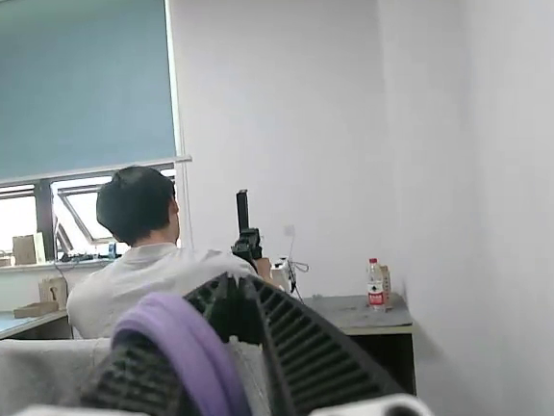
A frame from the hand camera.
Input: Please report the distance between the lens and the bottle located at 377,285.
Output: 187.6 centimeters
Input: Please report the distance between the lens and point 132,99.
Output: 241.2 centimeters
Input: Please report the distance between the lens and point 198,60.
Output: 222.6 centimeters
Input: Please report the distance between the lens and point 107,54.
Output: 244.7 centimeters
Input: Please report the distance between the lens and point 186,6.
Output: 224.2 centimeters
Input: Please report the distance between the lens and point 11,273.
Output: 265.5 centimeters
